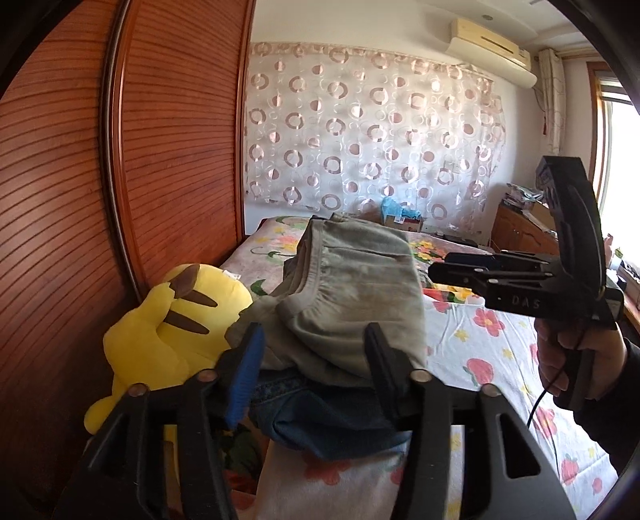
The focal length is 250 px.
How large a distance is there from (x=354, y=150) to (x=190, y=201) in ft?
4.049

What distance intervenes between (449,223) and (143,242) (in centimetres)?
181.9

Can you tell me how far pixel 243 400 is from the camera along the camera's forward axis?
7.7cm

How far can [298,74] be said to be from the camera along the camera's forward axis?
1270mm

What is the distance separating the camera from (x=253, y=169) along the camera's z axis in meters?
1.652

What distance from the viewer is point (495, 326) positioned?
0.280 metres

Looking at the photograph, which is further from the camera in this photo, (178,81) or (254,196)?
(254,196)

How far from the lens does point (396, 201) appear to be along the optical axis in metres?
1.640

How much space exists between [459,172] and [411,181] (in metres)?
0.370

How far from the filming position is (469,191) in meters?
1.471

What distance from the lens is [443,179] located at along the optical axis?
1.486 metres

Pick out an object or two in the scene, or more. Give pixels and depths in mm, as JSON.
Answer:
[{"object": "yellow plush toy", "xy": [168, 332], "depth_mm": 320}]

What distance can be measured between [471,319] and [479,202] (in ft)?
5.464

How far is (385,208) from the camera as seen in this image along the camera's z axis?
1.610 metres

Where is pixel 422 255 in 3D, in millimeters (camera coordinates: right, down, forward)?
(464, -63, 990)

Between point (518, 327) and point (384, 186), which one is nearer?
point (518, 327)

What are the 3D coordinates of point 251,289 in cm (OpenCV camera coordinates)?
(-15.8, 4.9, 61.6)

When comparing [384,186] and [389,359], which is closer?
[389,359]
